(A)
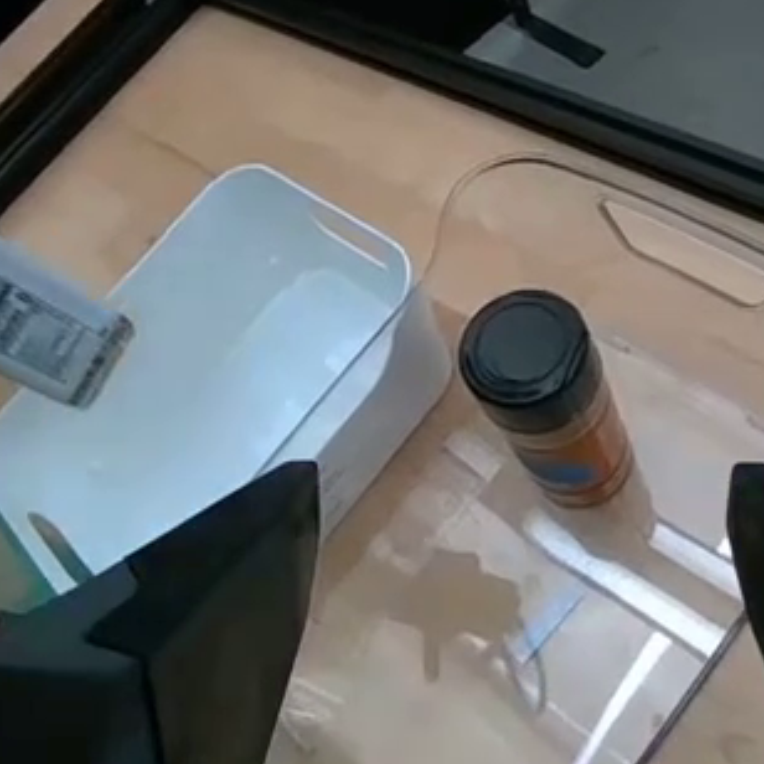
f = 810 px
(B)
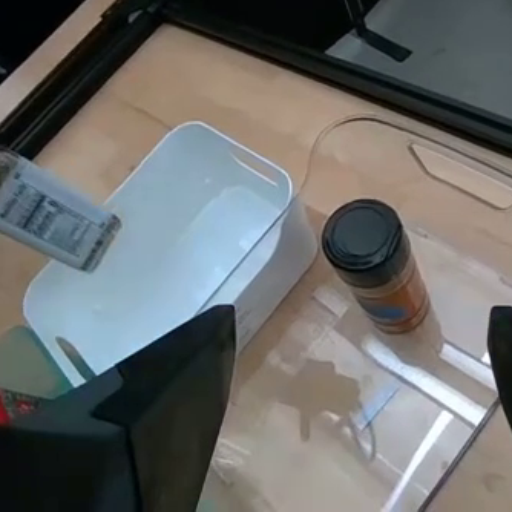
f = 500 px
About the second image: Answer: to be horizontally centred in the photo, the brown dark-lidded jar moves left.
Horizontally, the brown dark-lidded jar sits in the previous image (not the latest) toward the right.
